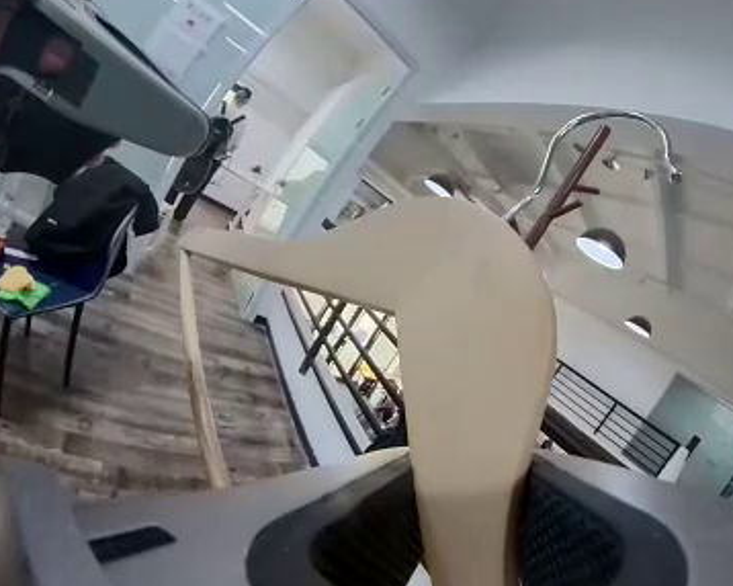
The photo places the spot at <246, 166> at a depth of 4.4 m.
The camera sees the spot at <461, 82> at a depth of 2.0 m.
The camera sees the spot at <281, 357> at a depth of 2.3 m.
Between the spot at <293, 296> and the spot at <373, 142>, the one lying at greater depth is the spot at <293, 296>.
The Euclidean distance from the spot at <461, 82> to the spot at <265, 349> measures 2.4 m.
